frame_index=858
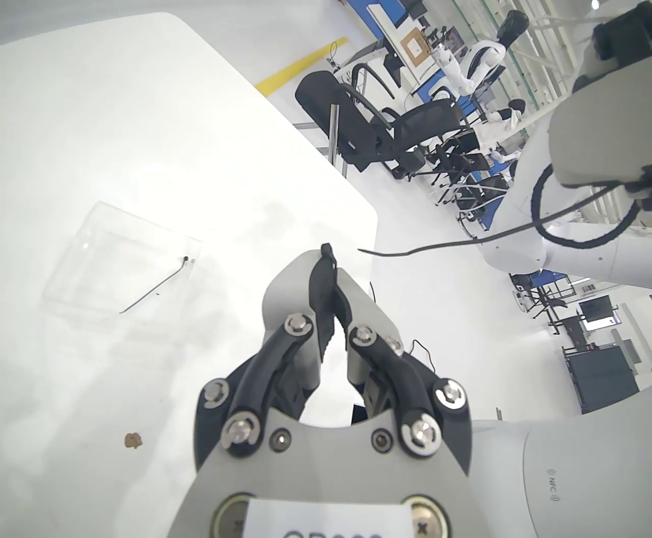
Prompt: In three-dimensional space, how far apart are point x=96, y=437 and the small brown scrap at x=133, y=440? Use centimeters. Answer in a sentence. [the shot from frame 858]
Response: The segment joining point x=96, y=437 and the small brown scrap at x=133, y=440 has a length of 2.6 cm.

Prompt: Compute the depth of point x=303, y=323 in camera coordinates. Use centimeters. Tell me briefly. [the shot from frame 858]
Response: Point x=303, y=323 sits 8.8 cm from the camera.

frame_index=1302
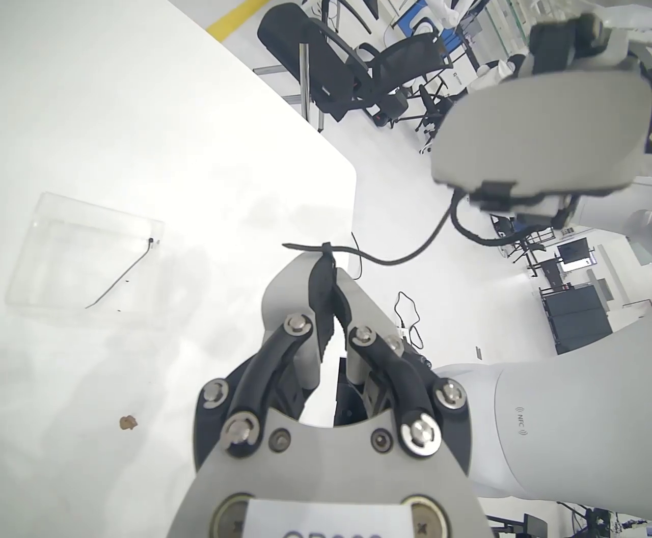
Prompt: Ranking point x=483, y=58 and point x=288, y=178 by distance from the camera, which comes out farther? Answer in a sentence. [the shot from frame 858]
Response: Out of point x=483, y=58 and point x=288, y=178, the one further from the camera is point x=483, y=58.

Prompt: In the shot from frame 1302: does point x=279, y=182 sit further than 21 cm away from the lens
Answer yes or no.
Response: Yes

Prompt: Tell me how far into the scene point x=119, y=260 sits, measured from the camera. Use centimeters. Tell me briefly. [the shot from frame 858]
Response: The distance between the lens and point x=119, y=260 is 22.4 cm.

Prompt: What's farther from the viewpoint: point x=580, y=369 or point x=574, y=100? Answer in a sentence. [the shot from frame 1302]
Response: Of point x=580, y=369 and point x=574, y=100, the one sitting further away is point x=580, y=369.

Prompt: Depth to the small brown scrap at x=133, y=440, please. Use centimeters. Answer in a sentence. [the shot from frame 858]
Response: The small brown scrap at x=133, y=440 appears at a camera distance of 18.4 cm.

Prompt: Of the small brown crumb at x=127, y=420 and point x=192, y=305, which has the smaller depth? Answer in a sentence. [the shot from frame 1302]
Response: Of the two, the small brown crumb at x=127, y=420 and point x=192, y=305, the one nearest the camera is the small brown crumb at x=127, y=420.

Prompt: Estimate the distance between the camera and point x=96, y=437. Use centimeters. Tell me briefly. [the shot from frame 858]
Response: The depth at point x=96, y=437 is 16.9 cm.

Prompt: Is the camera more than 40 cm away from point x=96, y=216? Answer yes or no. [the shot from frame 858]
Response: No

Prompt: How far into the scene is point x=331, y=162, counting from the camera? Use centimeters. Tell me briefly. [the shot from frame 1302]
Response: Point x=331, y=162 appears at a camera distance of 54.5 cm.

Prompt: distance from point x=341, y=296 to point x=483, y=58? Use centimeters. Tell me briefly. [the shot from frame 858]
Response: The estimated distance from point x=483, y=58 to point x=341, y=296 is 258.4 cm.

